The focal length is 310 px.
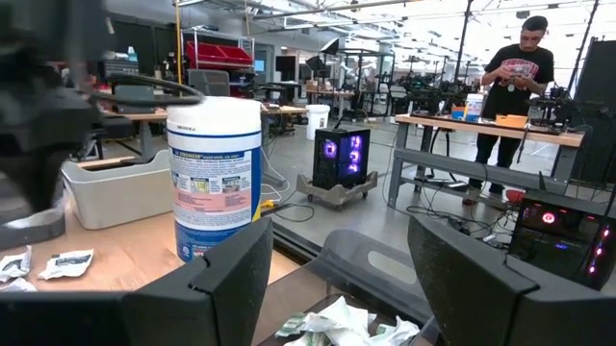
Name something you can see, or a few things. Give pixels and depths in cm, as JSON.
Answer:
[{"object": "round tub", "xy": [214, 173], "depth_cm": 35.3}]

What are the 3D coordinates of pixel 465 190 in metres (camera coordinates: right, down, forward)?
(1.400, 0.144, 2.776)

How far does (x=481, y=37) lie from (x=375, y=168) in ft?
8.268

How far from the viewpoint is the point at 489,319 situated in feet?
0.215

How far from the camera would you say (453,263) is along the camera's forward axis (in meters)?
0.078

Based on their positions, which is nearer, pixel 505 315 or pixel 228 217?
pixel 505 315

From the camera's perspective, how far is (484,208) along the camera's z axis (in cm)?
299.6

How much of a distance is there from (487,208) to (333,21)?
387.5 centimetres

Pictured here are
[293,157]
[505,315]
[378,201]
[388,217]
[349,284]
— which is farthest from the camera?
[293,157]

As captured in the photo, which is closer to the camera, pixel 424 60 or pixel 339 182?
pixel 339 182

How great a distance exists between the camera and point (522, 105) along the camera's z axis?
237.2cm

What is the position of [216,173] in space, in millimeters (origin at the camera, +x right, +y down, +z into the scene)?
(-105, -1, 353)

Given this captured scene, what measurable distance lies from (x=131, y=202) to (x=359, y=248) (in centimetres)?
39.4

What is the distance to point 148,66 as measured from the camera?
413.9cm

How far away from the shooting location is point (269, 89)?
15.679ft

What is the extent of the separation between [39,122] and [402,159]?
98.17 inches

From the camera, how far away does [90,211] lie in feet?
1.579

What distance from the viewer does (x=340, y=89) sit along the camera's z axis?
505.0 centimetres
